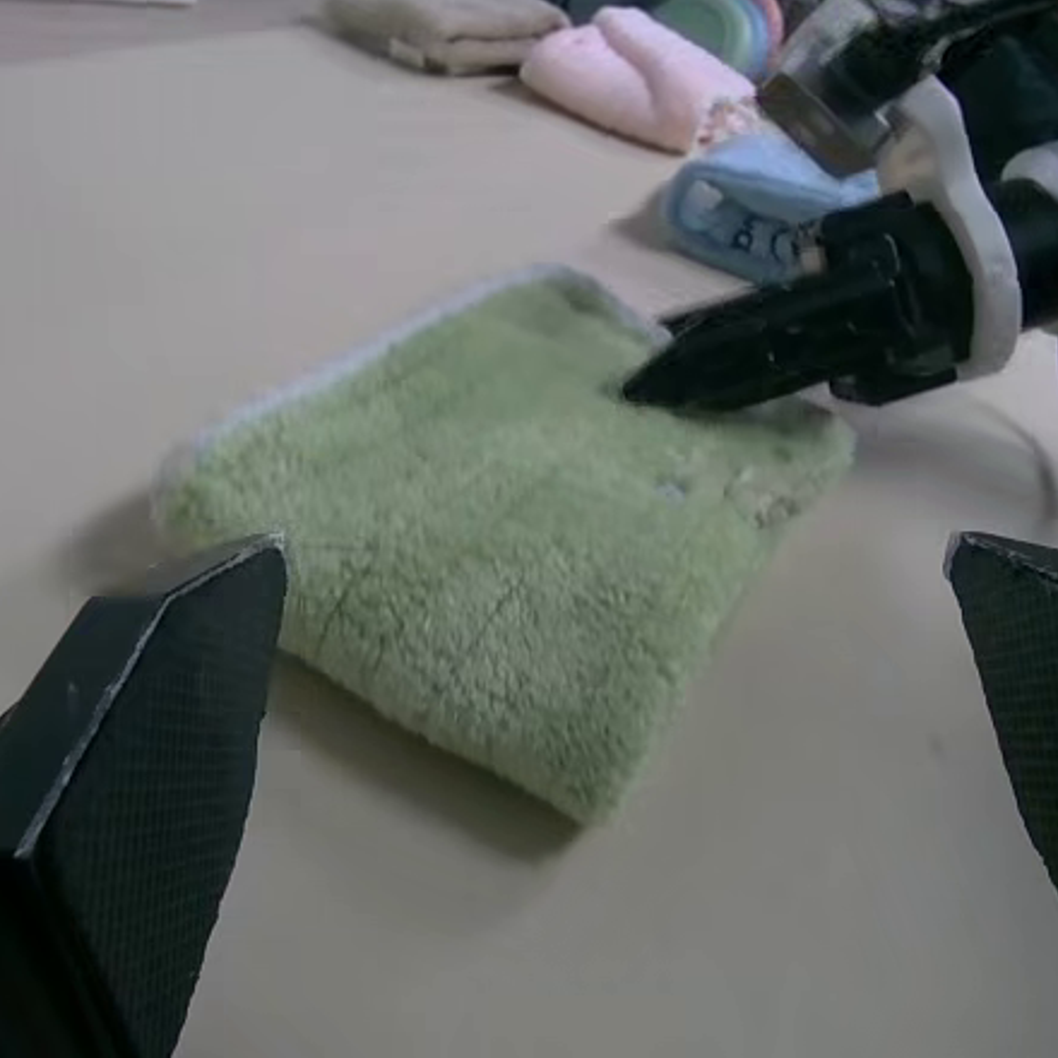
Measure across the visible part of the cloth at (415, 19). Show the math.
Real size ≈ 16.5 cm
Edge pixels: (328, 19), (566, 19)
Apparent size = 566 - 328 = 238 px
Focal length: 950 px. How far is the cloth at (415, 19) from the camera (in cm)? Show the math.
Distance = focal length * real size / apparent size = 950 * 16.5 / 238 = 65.9 cm
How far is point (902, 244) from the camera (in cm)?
26.5
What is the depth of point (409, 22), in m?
0.599
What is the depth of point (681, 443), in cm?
25.3
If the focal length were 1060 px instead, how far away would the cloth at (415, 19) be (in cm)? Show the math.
Distance = focal length * real size / apparent size = 1060 * 16.5 / 238 = 73.5 cm
